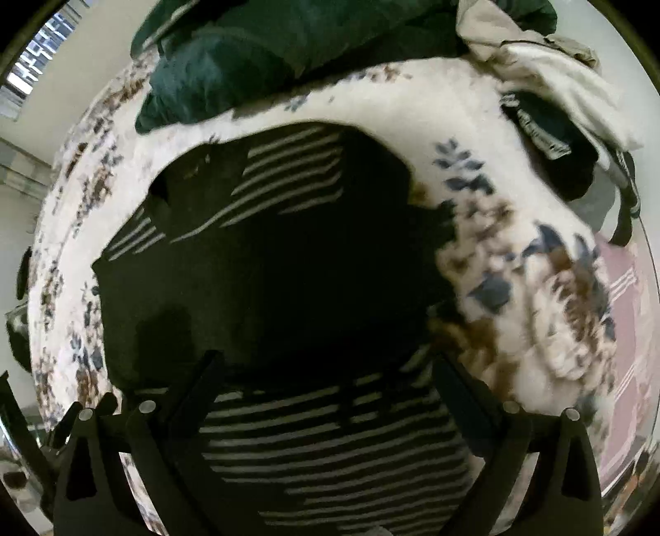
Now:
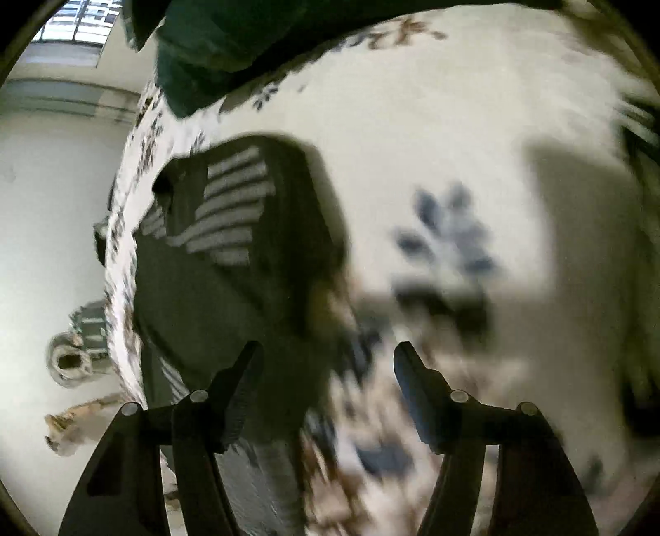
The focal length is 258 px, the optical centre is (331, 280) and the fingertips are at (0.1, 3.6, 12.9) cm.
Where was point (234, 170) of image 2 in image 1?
[288, 146]
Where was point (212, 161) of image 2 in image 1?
[254, 144]
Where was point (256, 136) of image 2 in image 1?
[308, 122]
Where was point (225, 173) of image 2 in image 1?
[275, 150]
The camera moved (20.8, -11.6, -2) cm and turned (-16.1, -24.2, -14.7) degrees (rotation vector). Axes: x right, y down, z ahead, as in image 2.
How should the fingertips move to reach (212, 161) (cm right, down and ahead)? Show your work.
Match in image 1: (254, 144)
Lens distortion: noticeable, but triangulation still works here
Without the rotation = (254, 144) rotated by (16.1, 24.2, 14.7) degrees = (416, 29)
Disparity in x = 416 − 212 = 204 px
Pixels from centre = 416 − 331 = 85 px
Depth = (focal length × move right − pixels from centre × move ahead) ÷ disparity = (258 × 20.8 − 85 × (-2)) ÷ 204 = (5366.4 − (-170)) ÷ 204 = 5536.4 ÷ 204 = 27.1 cm
Right of the camera ≈ -14.7 cm
Down from the camera ≈ -14.7 cm
Offset = (right, down, depth) − fingertips = (-14.7, -14.7, 27.1) − (0.1, 3.6, 12.9) = (-14.8, -18.3, 14.2) cm
Between the fingers? no
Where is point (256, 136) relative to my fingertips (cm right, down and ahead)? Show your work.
Match in image 1: (308, 122)
Lens distortion: too large to triangulate
Depth by eye ≈ 21.7 cm
Right of the camera ≈ -7.3 cm
Down from the camera ≈ -14.1 cm
Offset = (right, down, depth) − fingertips = (-7.3, -14.1, 21.7) − (0.1, 3.6, 12.9) = (-7.4, -17.7, 8.8) cm
Between the fingers? no
